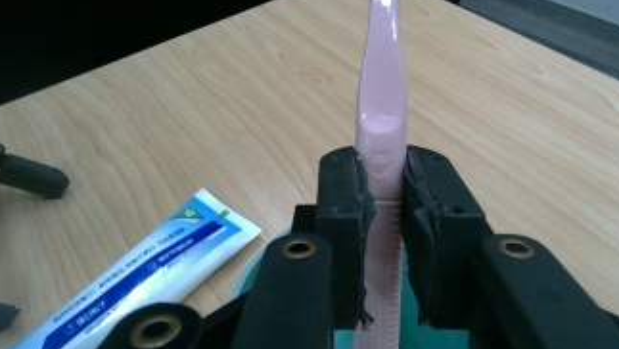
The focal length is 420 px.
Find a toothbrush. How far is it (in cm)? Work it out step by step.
Position in the image: (382, 81)
Edges: (359, 157), (405, 157)
Apparent span = 405 - 359 = 46 px
True span: about 1.1 cm
Depth = focal length * true span / apparent span = 420 * 1.1 / 46 = 10.0 cm
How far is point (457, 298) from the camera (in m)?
0.078
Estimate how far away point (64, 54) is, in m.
0.637
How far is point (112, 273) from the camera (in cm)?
23.1
